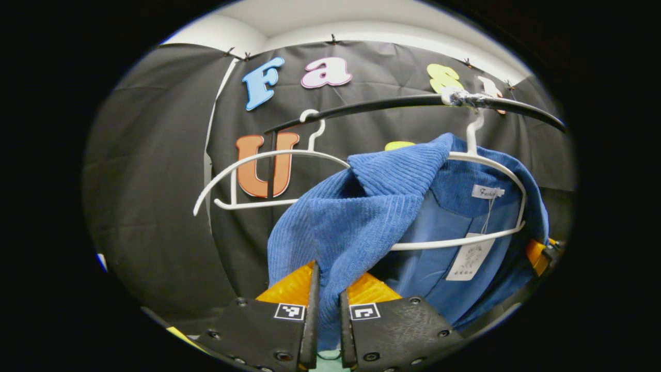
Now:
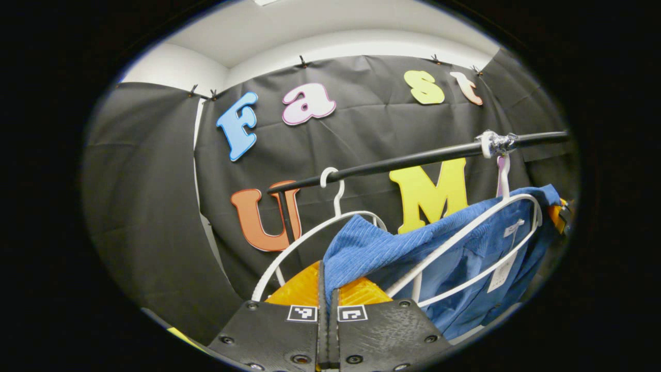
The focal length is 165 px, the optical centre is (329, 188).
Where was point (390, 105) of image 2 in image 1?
[404, 88]
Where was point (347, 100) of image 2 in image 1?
[364, 76]
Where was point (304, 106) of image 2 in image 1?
[323, 74]
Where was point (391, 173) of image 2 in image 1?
[385, 145]
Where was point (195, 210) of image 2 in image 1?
[202, 148]
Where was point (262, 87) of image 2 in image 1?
[291, 54]
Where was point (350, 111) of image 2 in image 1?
[364, 85]
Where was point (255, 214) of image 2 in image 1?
[253, 158]
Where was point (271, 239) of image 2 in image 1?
[260, 184]
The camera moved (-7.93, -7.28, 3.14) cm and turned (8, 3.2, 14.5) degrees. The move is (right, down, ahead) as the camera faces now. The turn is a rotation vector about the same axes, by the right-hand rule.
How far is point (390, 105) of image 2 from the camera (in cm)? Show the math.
Same point in image 1: (404, 88)
Lens distortion: too large to triangulate
Estimated depth: about 52.2 cm
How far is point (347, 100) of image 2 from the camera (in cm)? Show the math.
Same point in image 1: (364, 76)
Lens distortion: too large to triangulate
Estimated depth: about 54.3 cm
